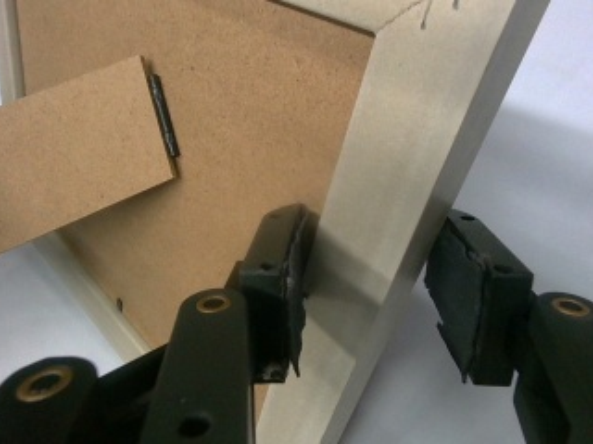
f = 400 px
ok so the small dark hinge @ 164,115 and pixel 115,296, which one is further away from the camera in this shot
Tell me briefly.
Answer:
I think pixel 115,296.
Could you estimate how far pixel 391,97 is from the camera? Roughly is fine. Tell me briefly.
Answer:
It's about 8 centimetres away.
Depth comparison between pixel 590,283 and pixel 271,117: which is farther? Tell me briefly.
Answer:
Pixel 590,283 is the more distant one.
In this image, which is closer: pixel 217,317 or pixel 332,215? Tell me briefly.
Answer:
Closer: pixel 217,317
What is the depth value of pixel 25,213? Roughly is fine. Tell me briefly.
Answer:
It's roughly 17 centimetres from the lens.
